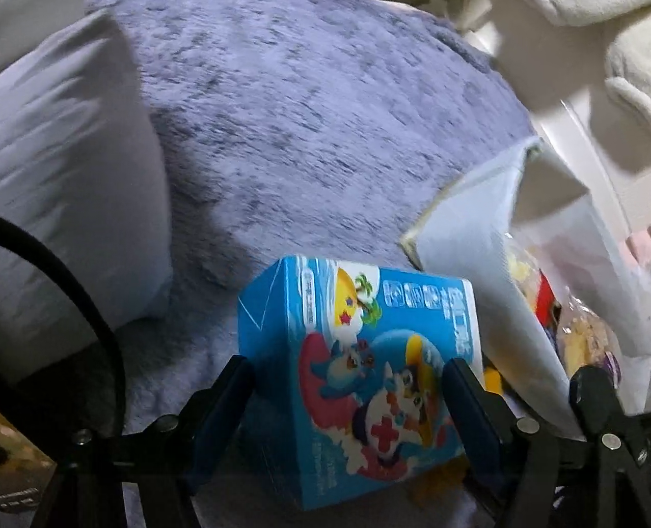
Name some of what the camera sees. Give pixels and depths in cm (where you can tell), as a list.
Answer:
- purple blanket (292, 86): 20.6 cm
- bin (476, 259): 14.9 cm
- grey pillow (48, 178)
- blue cartoon-printed box (369, 381): 9.6 cm

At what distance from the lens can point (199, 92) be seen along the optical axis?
0.551 ft

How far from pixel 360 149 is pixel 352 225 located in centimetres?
6.5

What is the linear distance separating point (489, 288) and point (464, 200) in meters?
0.056

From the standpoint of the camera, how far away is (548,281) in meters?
0.258

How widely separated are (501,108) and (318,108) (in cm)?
33.2

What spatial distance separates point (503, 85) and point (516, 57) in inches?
3.75

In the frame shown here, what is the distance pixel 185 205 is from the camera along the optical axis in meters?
0.150

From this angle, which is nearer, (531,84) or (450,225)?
(450,225)

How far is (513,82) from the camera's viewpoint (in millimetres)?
440

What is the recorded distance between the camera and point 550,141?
431mm

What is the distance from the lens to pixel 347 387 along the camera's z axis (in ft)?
0.302

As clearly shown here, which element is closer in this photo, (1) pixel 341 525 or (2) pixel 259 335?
(2) pixel 259 335

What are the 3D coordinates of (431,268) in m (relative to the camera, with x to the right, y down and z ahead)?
(0.067, 0.003, 0.190)

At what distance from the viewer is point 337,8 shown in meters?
0.264

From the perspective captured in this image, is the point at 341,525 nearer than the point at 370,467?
No

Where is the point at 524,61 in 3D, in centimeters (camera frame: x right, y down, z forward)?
(35.5, -38.3, 40.0)

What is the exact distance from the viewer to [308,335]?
0.091 m
